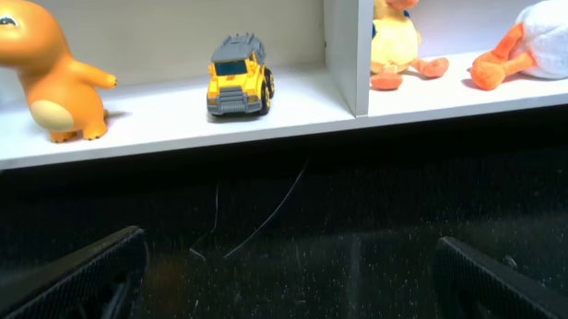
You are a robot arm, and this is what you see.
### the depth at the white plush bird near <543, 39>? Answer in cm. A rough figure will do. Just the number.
29

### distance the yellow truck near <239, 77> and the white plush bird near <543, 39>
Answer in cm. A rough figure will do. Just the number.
30

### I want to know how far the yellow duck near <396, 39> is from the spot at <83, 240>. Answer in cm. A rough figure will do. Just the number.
41

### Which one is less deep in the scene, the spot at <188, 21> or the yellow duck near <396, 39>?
yellow duck near <396, 39>

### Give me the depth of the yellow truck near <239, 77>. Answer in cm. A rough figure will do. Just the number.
31

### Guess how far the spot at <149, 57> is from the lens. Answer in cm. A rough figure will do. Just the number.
44

